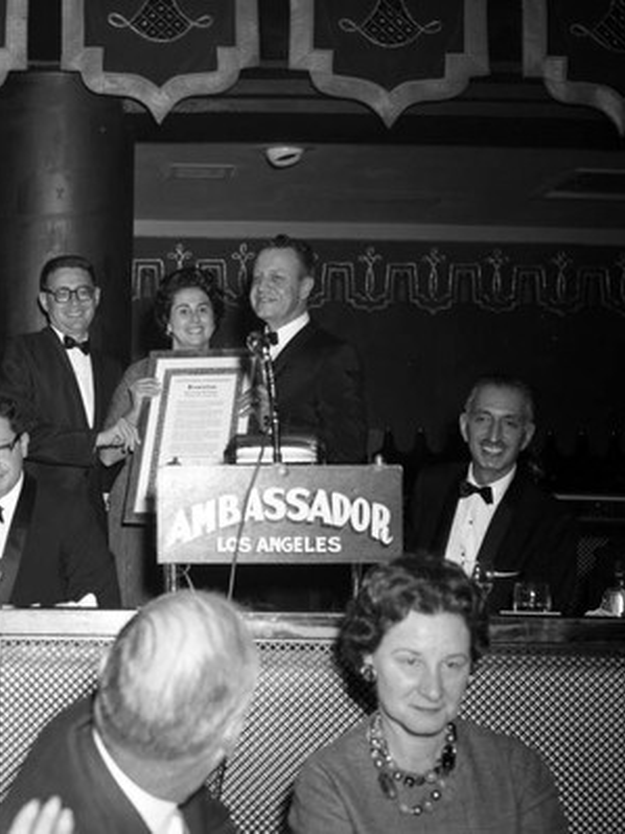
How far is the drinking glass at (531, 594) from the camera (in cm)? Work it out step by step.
Edge pixels: (512, 597), (551, 597)
Physical span across the line of sight ≈ 10.0 cm
Span in pixels = 551 - 512 = 39 px
Focal length ≈ 1320 px
Distance = focal length · physical span / span in pixels = 1320 · 10.0 / 39 = 338.5 cm
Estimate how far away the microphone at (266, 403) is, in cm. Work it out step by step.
Edge pixels: (267, 330), (272, 460)
Physical span across the line of sight ≈ 32.1 cm
Span in pixels = √((272 - 267)² + (460 - 330)²) = 130 px
Distance = focal length · physical span / span in pixels = 1320 · 32.1 / 130 = 325.9 cm
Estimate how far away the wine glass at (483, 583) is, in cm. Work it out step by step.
Edge pixels: (477, 562), (489, 609)
Physical span across the line of sight ≈ 12.7 cm
Span in pixels = √((489 - 477)² + (609 - 562)²) = 49 px
Distance = focal length · physical span / span in pixels = 1320 · 12.7 / 49 = 342.1 cm
